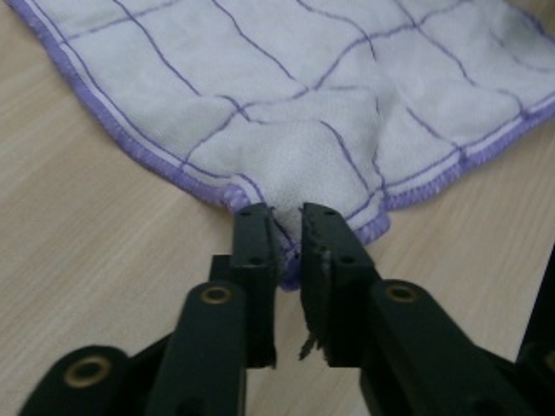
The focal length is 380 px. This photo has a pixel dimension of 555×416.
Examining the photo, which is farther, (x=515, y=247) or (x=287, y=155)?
(x=515, y=247)

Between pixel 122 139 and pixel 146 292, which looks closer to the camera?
pixel 146 292

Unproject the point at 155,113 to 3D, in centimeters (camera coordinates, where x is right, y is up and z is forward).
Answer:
(-5.4, 4.2, 16.2)

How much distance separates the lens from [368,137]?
0.544 ft

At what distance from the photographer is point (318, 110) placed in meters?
0.167

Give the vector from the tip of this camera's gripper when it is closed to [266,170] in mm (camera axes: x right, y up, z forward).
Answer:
(-7, 19, 14)

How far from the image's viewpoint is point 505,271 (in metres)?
0.156

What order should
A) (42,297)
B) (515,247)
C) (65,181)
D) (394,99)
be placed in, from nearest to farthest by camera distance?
1. (42,297)
2. (65,181)
3. (515,247)
4. (394,99)

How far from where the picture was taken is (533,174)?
0.183 meters

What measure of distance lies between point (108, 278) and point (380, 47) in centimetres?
17.2

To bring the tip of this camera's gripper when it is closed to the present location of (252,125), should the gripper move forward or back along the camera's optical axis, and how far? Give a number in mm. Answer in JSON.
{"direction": "forward", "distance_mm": 49}

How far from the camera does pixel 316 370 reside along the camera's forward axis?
12.5 centimetres

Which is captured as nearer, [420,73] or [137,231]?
[137,231]

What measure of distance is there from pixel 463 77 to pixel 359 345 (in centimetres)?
17.6

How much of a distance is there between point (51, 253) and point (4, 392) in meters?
0.044

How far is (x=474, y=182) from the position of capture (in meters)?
0.175

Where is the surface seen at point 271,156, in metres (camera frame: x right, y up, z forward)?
(-0.002, 0.018, 0.131)

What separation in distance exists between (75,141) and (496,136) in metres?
0.189

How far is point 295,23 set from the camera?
206mm

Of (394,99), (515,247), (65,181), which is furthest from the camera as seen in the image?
(394,99)

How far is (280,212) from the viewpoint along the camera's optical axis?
117 mm

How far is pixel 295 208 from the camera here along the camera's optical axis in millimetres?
119

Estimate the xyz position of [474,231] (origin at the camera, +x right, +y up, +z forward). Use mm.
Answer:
(82, -10, 162)

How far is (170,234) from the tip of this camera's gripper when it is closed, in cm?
5.0

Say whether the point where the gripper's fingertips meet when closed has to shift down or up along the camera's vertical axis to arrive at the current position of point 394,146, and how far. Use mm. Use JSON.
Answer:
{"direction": "up", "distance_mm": 34}

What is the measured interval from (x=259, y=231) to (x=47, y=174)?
0.334 feet
